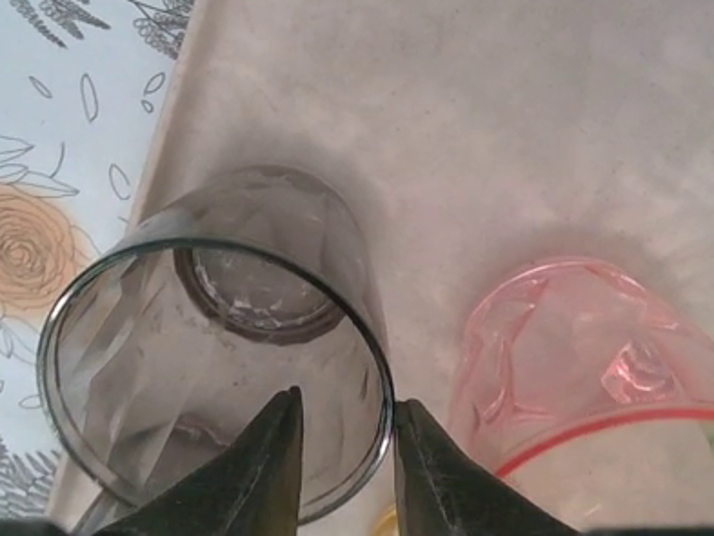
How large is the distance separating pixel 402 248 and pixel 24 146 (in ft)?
0.373

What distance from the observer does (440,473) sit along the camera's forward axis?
0.097 meters

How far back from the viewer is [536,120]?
0.194 m

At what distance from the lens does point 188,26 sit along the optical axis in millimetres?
193

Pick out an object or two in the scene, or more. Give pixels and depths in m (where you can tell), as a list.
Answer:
- pink glass (616, 378)
- tray (589, 86): 0.190 m
- smoky glass (188, 349)

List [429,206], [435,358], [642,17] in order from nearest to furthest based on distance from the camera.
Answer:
[642,17] < [429,206] < [435,358]

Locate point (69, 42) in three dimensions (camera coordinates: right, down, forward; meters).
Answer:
(-0.077, -0.060, 0.196)

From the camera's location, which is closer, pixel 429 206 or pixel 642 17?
pixel 642 17

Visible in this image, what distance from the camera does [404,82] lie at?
7.56 inches

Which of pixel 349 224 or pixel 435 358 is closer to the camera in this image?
pixel 349 224

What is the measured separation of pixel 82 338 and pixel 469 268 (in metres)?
0.112

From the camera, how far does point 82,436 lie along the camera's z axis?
0.494 feet

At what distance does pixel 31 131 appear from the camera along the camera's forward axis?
207mm

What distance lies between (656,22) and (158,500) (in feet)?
0.540

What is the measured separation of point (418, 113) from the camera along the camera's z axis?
195 millimetres

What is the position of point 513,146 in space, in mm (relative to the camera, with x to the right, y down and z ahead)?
(43, -33, 198)

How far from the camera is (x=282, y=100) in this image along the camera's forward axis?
19.6 cm

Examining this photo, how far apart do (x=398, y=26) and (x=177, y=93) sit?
6.3cm
